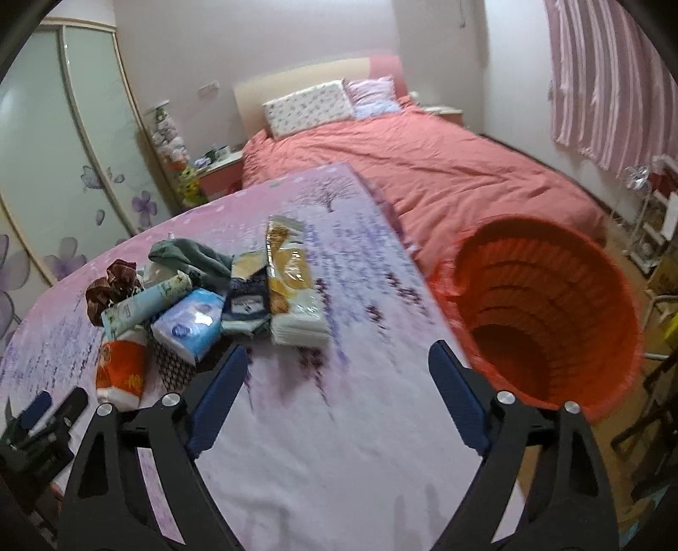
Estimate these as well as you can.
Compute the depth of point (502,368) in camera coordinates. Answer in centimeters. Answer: Roughly 35.7 cm from the viewpoint.
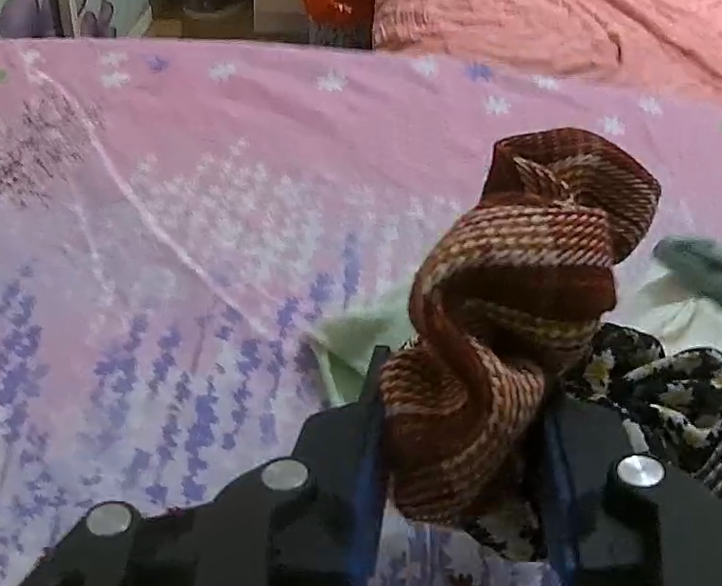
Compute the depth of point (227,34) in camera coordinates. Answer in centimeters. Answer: Roughly 187.4 cm from the viewpoint.
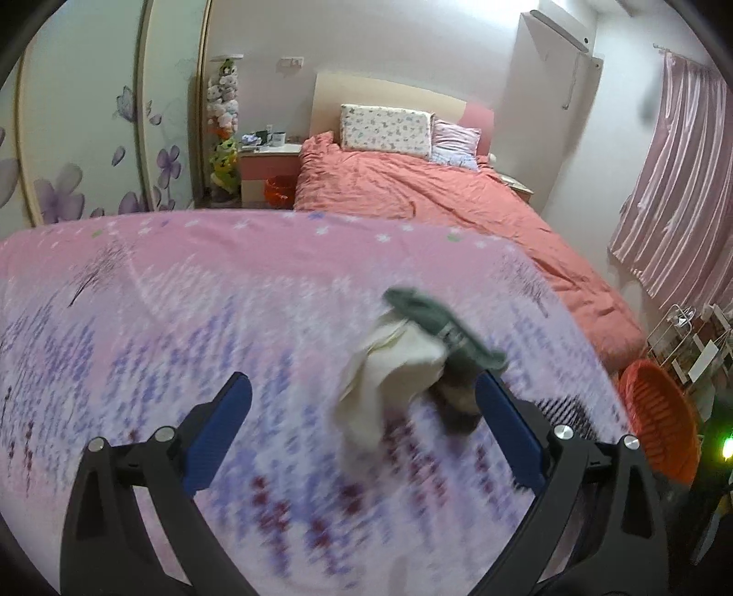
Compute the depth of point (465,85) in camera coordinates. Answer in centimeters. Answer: Roughly 167.9 cm from the viewpoint.
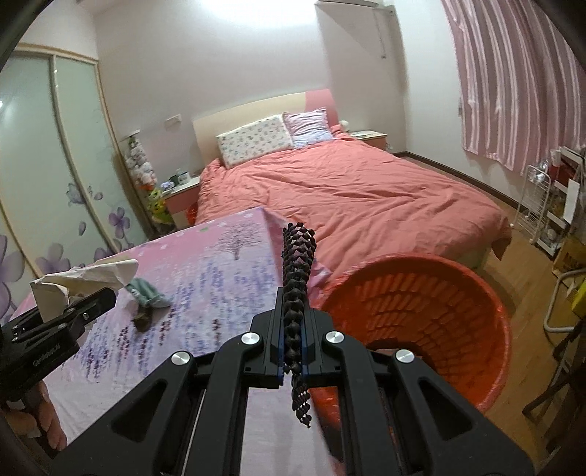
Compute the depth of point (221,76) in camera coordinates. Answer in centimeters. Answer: Roughly 172.3 cm from the viewpoint.
